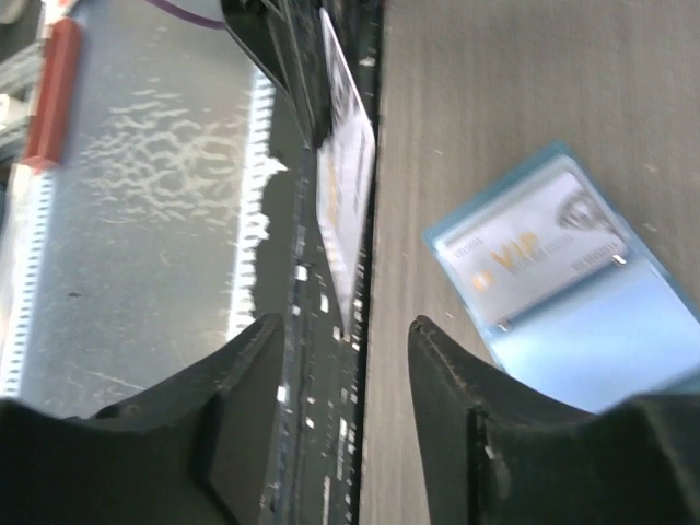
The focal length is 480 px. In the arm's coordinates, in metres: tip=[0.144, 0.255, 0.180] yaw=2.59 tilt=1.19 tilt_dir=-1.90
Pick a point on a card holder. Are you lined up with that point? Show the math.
Card holder: at (594, 328)
Spot straight below the gripper: (478, 358)
Offset right in the picture ≈ 0.066 m
Offset up in the picture ≈ 0.013 m
Picture right, in the arm's axes = (cos(yaw), sin(yaw)) = (cos(2.59), sin(2.59)) = (-0.852, 0.524)
Picture up, in the arm's axes = (-sin(yaw), cos(yaw)) = (-0.524, -0.852)
Move = offset right × picture right + offset up × picture up = 0.066 × (-0.852, 0.524) + 0.013 × (-0.524, -0.852) = (-0.063, 0.024) m
Goal = tip + move = (0.144, 0.255) + (-0.063, 0.024) = (0.081, 0.279) m
Length of the move = √((-0.063)² + 0.024²) = 0.067 m
Lined up (within 0.02 m)? 0.067 ≥ 0.02, so no
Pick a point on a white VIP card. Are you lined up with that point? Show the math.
White VIP card: at (539, 240)
Spot straight below the gripper: (478, 358)
Offset right in the picture ≈ 0.044 m
Offset up in the picture ≈ 0.064 m
Picture right, in the arm's axes = (cos(yaw), sin(yaw)) = (cos(2.59), sin(2.59)) = (-0.852, 0.524)
Picture up, in the arm's axes = (-sin(yaw), cos(yaw)) = (-0.524, -0.852)
Move = offset right × picture right + offset up × picture up = 0.044 × (-0.852, 0.524) + 0.064 × (-0.524, -0.852) = (-0.071, -0.031) m
Goal = tip + move = (0.144, 0.255) + (-0.071, -0.031) = (0.073, 0.224) m
Length of the move = √((-0.071)² + (-0.031)²) = 0.077 m
Lined up (within 0.02 m)? 0.077 ≥ 0.02, so no
